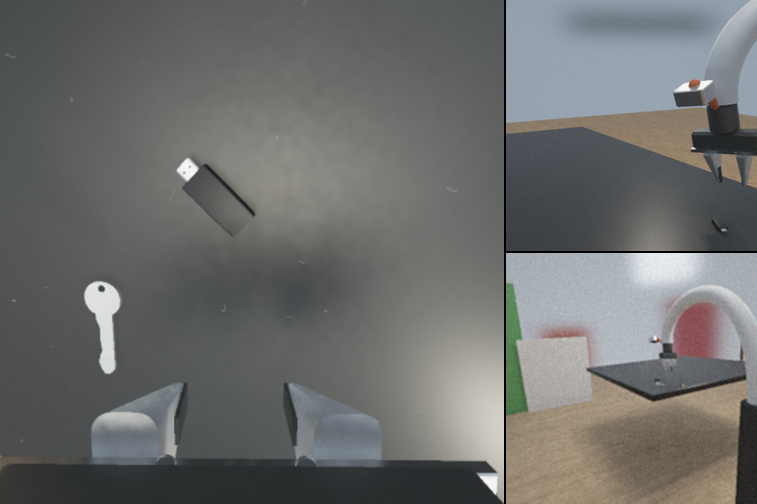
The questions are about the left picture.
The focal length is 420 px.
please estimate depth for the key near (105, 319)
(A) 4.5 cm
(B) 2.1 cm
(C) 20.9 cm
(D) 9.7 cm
C
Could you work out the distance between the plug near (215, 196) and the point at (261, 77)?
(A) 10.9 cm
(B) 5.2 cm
B
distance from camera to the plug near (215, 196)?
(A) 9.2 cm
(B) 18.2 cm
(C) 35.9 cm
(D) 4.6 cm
B
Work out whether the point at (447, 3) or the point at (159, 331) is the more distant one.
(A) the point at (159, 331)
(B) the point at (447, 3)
A
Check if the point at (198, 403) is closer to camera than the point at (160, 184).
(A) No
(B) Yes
A
